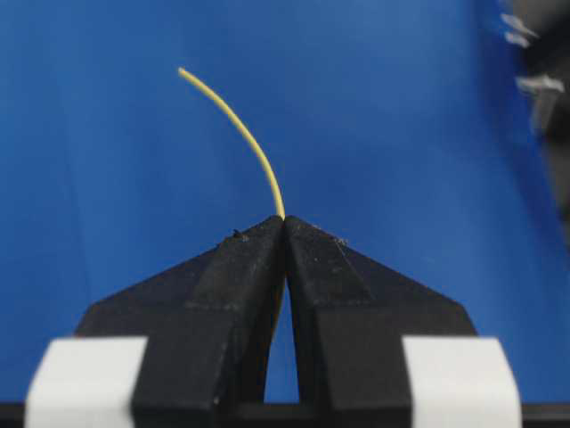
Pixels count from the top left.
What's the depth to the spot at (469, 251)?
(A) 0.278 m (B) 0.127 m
A
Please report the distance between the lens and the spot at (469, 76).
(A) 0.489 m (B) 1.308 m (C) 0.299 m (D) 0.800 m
C
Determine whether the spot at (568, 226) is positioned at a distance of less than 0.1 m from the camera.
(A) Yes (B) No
B
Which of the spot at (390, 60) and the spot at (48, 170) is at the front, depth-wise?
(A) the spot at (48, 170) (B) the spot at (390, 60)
A
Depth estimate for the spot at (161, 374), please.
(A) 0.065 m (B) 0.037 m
A
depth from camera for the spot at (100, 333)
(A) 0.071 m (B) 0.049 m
A
